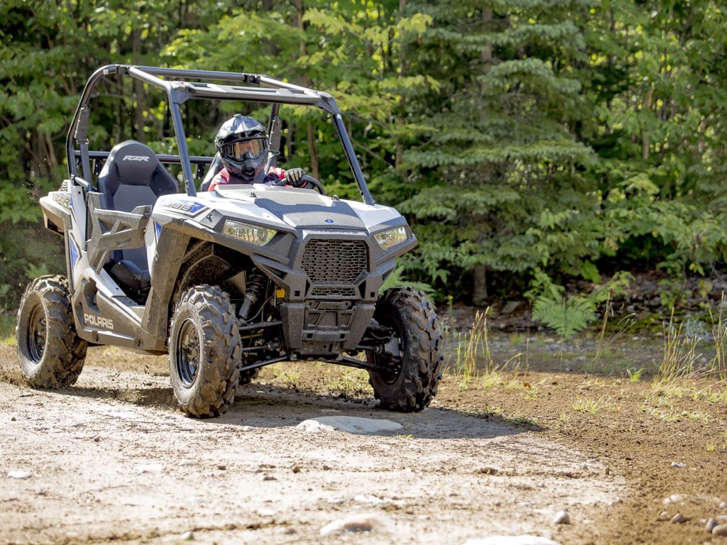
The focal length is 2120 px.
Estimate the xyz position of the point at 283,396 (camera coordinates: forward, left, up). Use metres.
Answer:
(16.90, 0.64, -0.99)

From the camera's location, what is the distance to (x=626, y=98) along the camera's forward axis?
109 feet

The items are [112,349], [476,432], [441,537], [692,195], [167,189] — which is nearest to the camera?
[441,537]

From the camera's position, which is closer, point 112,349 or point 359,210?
point 359,210

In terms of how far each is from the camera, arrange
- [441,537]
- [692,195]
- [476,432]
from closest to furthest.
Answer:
[441,537] < [476,432] < [692,195]

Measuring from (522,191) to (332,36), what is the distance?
11.9ft

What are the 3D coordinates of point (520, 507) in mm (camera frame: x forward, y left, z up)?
(9096, -674, -1009)

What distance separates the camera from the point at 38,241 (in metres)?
32.5

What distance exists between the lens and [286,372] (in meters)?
19.8

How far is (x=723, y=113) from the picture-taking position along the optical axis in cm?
2999

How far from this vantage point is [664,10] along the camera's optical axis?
3048 cm

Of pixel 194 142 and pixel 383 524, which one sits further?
pixel 194 142

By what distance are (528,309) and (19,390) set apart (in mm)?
14843

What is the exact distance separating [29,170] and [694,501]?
2773 centimetres

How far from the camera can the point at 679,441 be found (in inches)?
497

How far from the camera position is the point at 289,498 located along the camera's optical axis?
9.23 meters

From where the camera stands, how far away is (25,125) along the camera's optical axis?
3220 cm

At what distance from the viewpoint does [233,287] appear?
14.7 metres

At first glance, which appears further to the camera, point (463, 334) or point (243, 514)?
point (463, 334)

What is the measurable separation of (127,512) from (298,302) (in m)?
4.81

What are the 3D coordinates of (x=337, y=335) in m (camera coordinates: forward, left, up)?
(13.78, 0.17, -0.41)

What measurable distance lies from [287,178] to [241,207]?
198cm

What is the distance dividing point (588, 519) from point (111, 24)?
22.8 m
